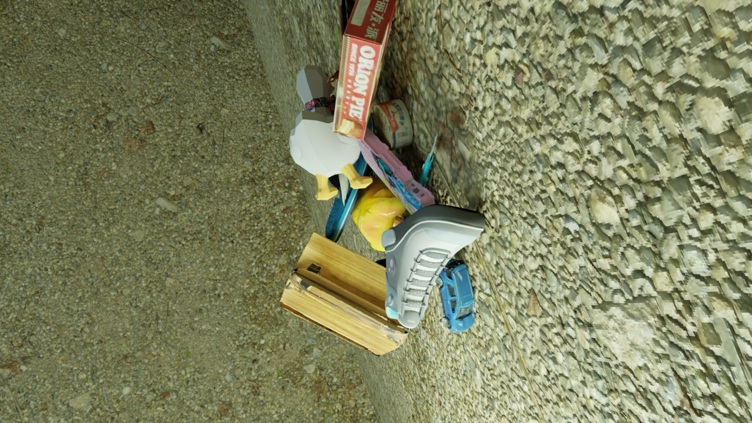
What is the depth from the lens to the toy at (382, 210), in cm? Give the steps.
Edge pixels: (376, 178), (383, 251)
Real size across the line of sight ≈ 15.5 cm
Size in the image = √((383 − 376)² + (251 − 178)²) = 73 px
Focal length ≈ 540 px
Depth = focal length × real size ÷ size in the image = 540 × 15.5 ÷ 73 = 114.7 cm
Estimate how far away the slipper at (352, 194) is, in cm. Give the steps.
Edge pixels: (372, 120), (331, 240)
Real size across the line of sight ≈ 27.3 cm
Size in the image = √((372 − 331)² + (240 − 120)²) = 127 px
Depth = focal length × real size ÷ size in the image = 540 × 27.3 ÷ 127 = 116.1 cm
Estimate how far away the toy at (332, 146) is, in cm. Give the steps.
Edge pixels: (300, 69), (357, 189)
Real size across the line of sight ≈ 25.7 cm
Size in the image = √((357 − 300)² + (189 − 69)²) = 133 px
Depth = focal length × real size ÷ size in the image = 540 × 25.7 ÷ 133 = 104.3 cm
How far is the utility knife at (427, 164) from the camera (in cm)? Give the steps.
Edge pixels: (436, 134), (421, 185)
Real size across the line of sight ≈ 8.6 cm
Size in the image = √((436 − 421)² + (185 − 134)²) = 53 px
Depth = focal length × real size ÷ size in the image = 540 × 8.6 ÷ 53 = 87.6 cm
